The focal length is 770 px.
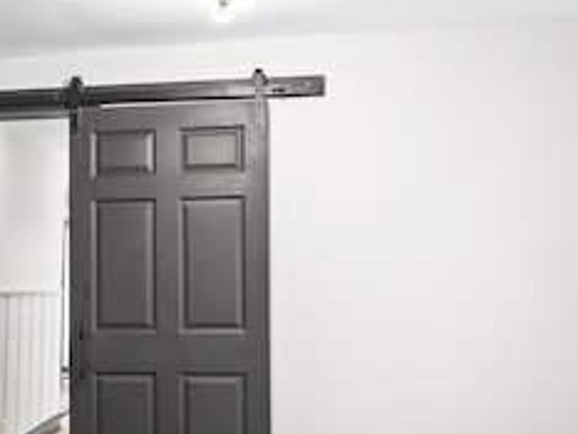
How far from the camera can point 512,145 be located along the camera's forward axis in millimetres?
3934

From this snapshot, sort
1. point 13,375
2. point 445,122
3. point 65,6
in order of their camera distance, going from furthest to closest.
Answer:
point 13,375
point 445,122
point 65,6

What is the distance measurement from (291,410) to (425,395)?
64cm

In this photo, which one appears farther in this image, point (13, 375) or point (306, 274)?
point (13, 375)

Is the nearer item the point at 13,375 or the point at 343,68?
the point at 343,68

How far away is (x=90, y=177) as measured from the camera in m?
3.81

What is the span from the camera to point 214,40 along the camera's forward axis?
3.92 metres

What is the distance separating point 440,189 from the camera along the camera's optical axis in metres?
3.91

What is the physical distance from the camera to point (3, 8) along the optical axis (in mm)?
3294

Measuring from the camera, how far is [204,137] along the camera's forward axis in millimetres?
3850

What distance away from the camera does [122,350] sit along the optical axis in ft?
12.2

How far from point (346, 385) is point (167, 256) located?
108 centimetres

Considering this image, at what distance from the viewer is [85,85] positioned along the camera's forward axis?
3.92m

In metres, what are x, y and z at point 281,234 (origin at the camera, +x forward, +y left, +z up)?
(3.87, 0.06, -0.09)

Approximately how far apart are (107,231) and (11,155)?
2.37 meters

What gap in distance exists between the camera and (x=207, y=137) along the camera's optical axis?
3850 millimetres

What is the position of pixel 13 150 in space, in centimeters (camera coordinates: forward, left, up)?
(577, 216, 53)

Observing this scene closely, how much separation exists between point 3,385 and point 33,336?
2.71ft

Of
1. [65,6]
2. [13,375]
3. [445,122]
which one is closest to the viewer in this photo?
[65,6]

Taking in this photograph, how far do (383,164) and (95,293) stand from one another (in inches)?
61.6

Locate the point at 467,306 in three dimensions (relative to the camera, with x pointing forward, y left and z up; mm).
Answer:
(3863, -829, -441)

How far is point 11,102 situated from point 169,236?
3.62ft

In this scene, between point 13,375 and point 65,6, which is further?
point 13,375
